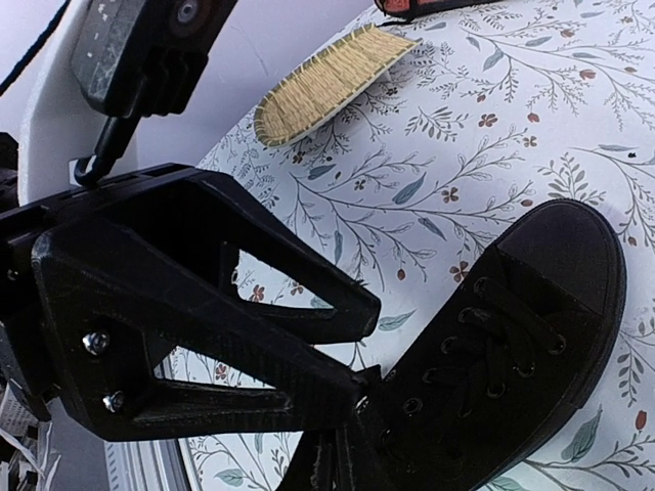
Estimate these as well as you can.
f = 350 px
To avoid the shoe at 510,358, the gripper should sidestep left.
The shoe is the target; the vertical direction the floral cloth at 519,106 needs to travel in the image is down.
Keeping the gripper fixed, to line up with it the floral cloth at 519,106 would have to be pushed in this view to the left.
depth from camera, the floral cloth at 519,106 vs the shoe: farther
